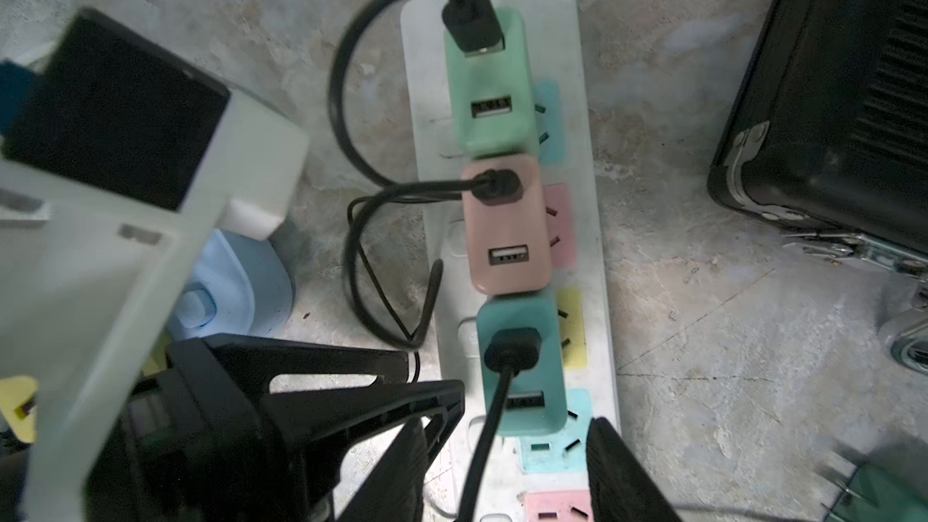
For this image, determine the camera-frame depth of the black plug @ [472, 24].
0.090 meters.
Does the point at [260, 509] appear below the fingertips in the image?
Yes.
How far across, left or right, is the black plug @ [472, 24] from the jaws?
Left 0.008 meters.
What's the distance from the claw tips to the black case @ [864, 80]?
0.149 meters.
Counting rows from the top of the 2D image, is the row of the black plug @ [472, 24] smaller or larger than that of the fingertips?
Smaller.
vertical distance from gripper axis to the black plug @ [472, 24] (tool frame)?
Up 0.095 meters.
